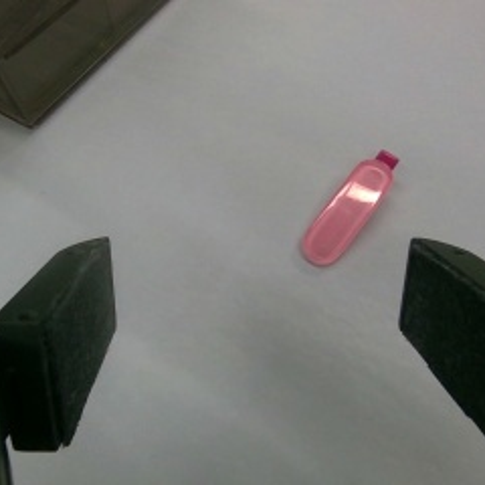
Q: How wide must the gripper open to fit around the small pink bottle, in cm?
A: 1.4
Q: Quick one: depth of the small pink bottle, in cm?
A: 16.3
